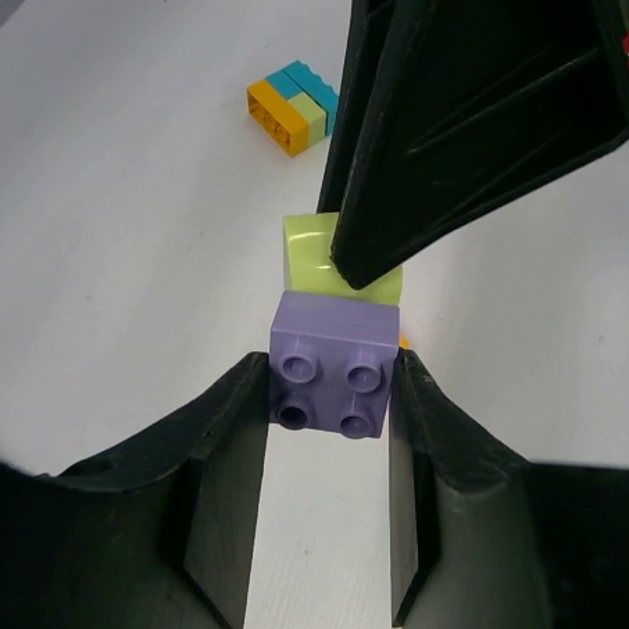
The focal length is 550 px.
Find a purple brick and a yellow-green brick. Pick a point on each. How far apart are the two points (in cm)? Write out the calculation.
Purple brick: pixel (333, 345), depth ≈ 12.9 cm
Yellow-green brick: pixel (311, 111), depth ≈ 45.6 cm
Offset across the image ≈ 17.3 cm
Depth offset = 45.6 - 12.9 = 32.7 cm
Straight-line distance = sqrt(offset across the image^2 + depth offset^2) = sqrt(17.3^2 + 32.7^2) = 37.0 cm
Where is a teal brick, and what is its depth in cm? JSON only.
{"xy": [299, 72], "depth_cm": 47.3}
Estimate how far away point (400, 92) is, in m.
0.120
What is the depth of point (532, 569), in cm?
3.9
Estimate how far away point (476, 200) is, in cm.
13.7
